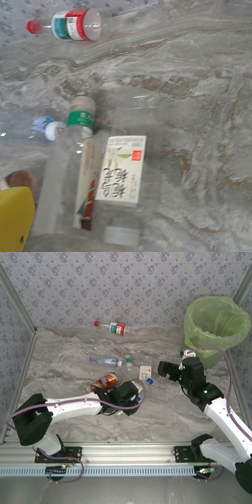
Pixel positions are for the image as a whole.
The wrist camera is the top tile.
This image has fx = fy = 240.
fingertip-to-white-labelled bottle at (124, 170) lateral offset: left: 2.7cm
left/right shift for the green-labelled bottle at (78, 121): left: 10.1cm
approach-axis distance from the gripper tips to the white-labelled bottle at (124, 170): 15.6cm
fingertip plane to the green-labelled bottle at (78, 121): 24.2cm
